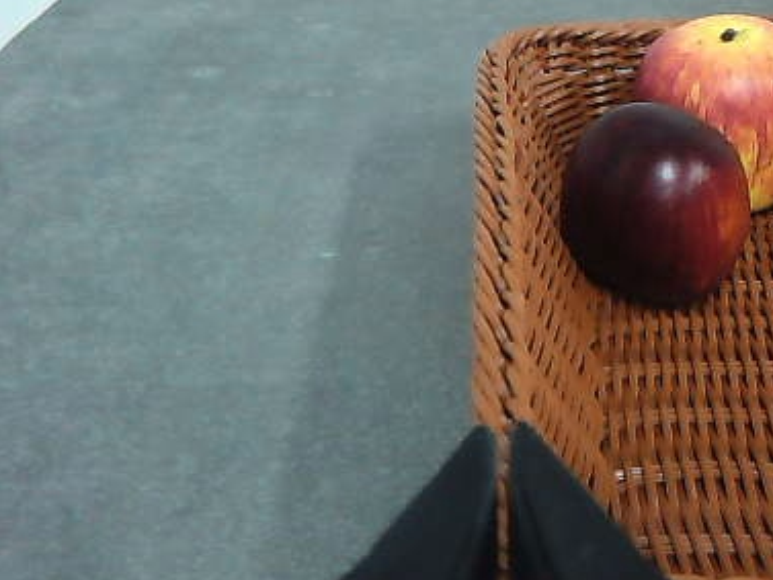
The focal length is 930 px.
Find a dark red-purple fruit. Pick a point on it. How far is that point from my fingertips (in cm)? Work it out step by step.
Where the fingertips would meet: pixel (510, 452), depth ≈ 12.3 cm
Dark red-purple fruit: pixel (655, 191), depth ≈ 29.3 cm
Forward = object depth - fingertip depth = 29.3 - 12.3 = 17.0 cm
Right of the fingertips ≈ 4.7 cm
Down from the fingertips ≈ -4.1 cm
Distance = sqrt(forward^2 + right^2 + down^2) = sqrt(17.0^2 + 4.7^2 + (-4.1)^2) = 18.1 cm
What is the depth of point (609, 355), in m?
0.301
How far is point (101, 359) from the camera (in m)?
0.321
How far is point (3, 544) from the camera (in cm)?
25.7
